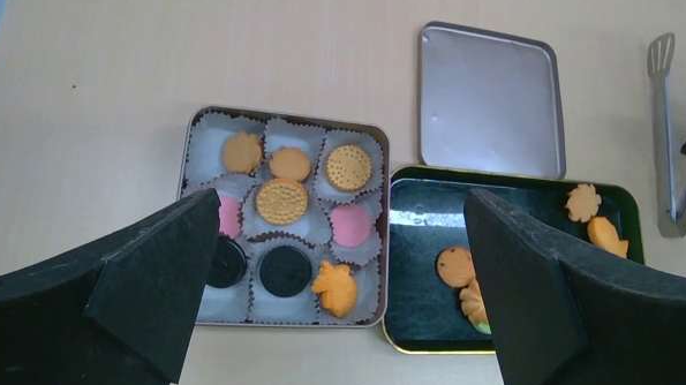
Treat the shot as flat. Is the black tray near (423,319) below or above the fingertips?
below
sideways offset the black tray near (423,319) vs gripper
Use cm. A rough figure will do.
right by 7 centimetres
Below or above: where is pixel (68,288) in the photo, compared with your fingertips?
below
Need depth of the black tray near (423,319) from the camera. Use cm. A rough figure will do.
44 centimetres
